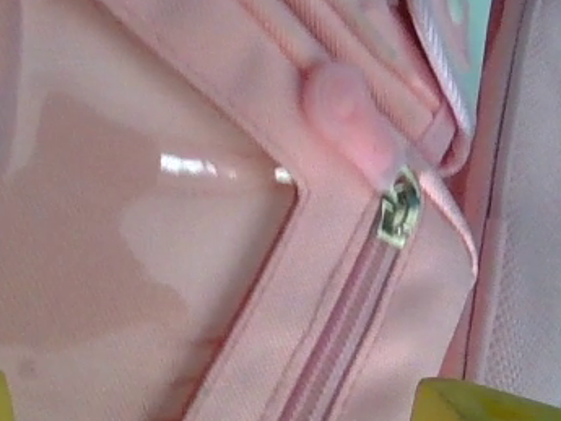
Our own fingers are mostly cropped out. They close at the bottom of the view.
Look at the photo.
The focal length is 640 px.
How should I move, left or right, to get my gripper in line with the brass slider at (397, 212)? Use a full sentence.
The side of the gripper that the brass slider at (397, 212) is on is the right.
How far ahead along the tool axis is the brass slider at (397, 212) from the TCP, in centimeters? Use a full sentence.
Measured along the approach axis, the fingertips are short of the brass slider at (397, 212) by 5.4 centimeters.
